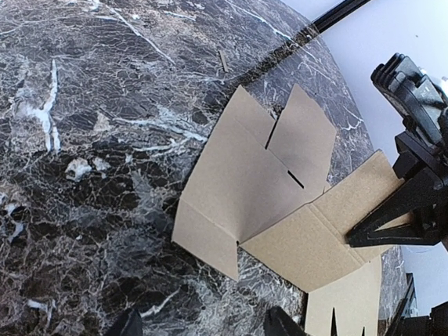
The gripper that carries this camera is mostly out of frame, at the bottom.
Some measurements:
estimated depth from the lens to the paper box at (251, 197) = 22.7 centimeters.
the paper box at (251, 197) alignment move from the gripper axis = 4.0 centimeters to the right and 2.0 centimeters down.
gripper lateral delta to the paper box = 4.0 centimeters to the right.
